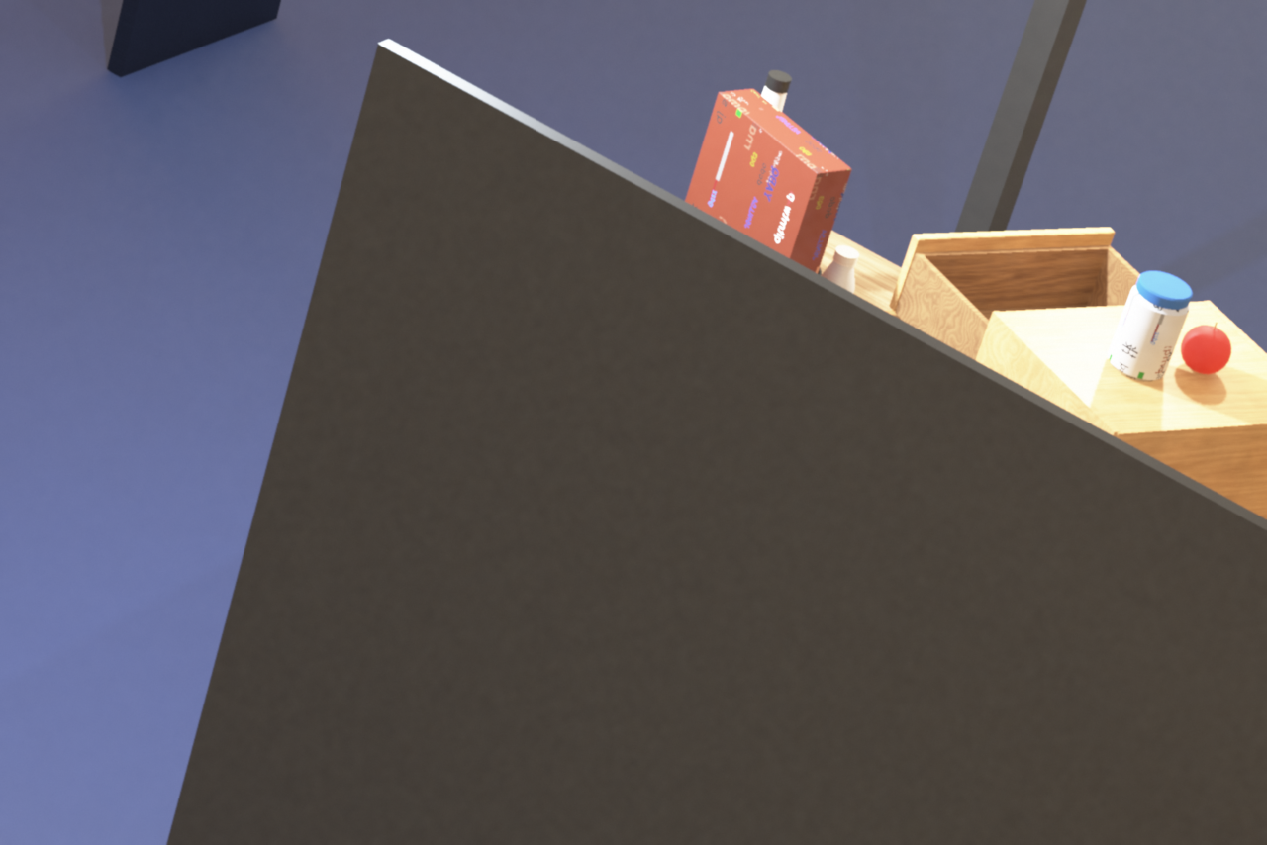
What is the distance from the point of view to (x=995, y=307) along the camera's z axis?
213.64 inches

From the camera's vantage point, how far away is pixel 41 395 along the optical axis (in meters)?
6.520

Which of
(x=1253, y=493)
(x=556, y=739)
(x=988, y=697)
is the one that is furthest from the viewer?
(x=1253, y=493)

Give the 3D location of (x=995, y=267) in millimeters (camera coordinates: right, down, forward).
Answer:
(449, -192, 5386)

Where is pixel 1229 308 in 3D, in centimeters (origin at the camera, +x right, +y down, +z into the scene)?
(108.1, -20.7, 786.3)

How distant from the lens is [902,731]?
181.07 inches

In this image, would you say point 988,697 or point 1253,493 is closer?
point 988,697

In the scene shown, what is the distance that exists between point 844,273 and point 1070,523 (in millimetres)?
1052

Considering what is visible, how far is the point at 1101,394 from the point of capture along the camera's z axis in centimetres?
505.6

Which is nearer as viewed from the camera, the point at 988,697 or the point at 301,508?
the point at 988,697

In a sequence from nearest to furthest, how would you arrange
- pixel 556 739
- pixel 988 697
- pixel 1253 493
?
1. pixel 988 697
2. pixel 556 739
3. pixel 1253 493

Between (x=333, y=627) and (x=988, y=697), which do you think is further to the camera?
(x=333, y=627)

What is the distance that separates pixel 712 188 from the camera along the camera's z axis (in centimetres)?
540.4

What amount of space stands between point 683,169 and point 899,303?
2.437 metres

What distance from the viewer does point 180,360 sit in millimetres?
6716

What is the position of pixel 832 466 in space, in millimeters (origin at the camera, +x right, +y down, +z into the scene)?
(209, 46, 4544)

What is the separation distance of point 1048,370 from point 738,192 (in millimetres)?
509

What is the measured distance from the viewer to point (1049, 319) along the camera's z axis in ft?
17.016

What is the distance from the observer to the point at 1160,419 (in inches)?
198.53

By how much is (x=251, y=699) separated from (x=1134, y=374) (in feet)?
3.624

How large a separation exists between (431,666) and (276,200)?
8.006 ft

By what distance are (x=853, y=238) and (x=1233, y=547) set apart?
341.7 cm

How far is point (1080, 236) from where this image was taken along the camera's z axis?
5442 millimetres
